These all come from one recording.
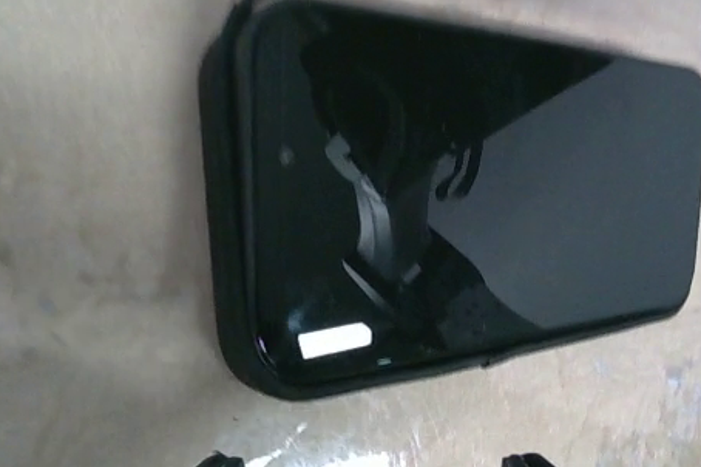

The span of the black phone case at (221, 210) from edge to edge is 7.5 centimeters.
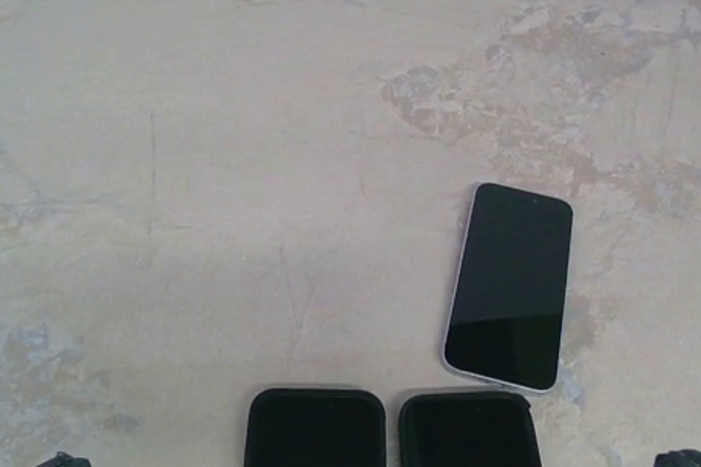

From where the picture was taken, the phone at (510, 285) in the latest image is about 39.0 centimeters away.
